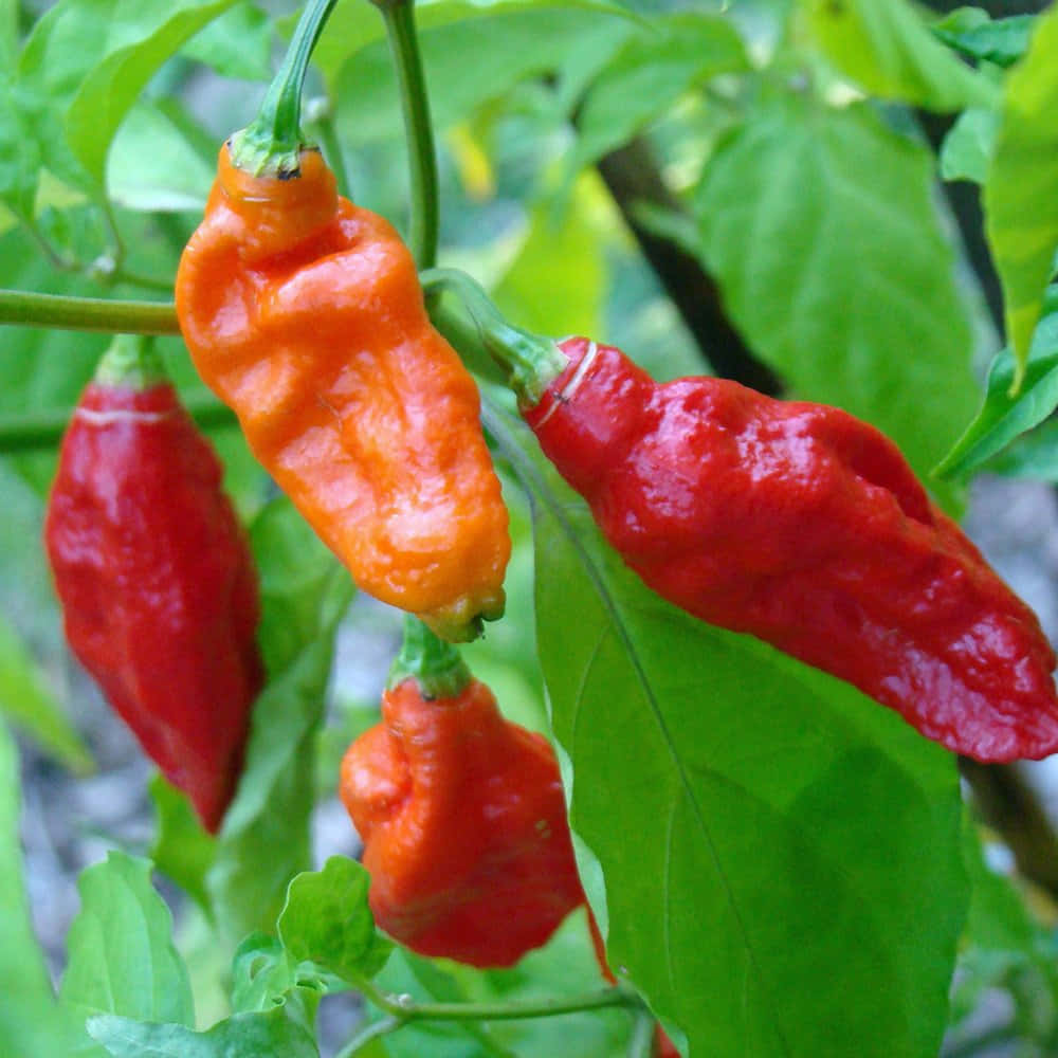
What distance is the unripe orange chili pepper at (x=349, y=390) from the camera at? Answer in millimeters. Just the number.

232

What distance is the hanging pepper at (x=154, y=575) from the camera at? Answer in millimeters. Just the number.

283

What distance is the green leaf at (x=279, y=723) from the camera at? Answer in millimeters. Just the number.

296

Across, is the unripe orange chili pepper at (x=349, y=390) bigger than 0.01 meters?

yes

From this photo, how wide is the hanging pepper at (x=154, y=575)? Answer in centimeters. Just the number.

2.5

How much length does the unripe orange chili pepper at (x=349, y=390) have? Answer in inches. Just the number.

2.2

